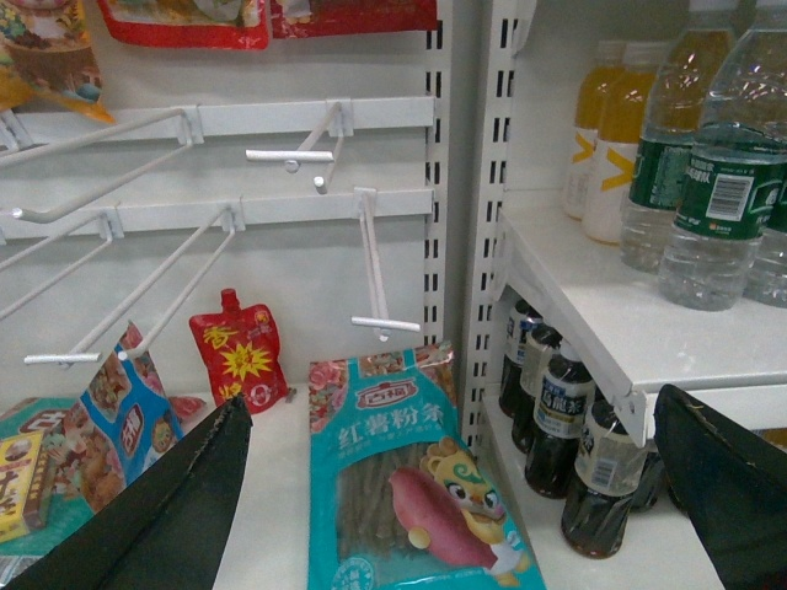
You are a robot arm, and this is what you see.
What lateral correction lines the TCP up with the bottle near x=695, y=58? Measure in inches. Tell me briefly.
Best guess: 8.5 inches to the right.
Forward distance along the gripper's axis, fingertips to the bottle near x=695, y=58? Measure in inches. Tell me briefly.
13.4 inches forward.
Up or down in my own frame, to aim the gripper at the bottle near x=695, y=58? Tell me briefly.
Move the gripper up.
